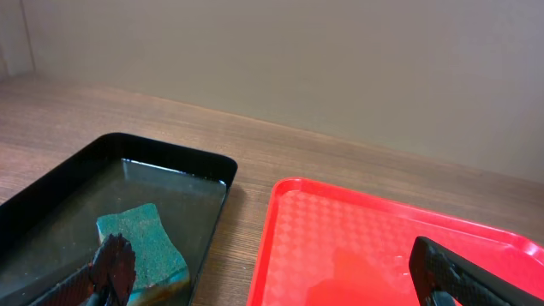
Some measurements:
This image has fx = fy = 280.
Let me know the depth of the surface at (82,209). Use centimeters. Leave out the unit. 30.3
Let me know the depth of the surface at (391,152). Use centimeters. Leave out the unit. 62.5
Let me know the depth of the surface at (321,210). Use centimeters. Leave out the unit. 38.9
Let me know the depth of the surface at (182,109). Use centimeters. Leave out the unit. 58.5
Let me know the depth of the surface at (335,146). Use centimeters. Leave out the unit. 58.9
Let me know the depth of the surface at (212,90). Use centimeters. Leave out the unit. 59.3
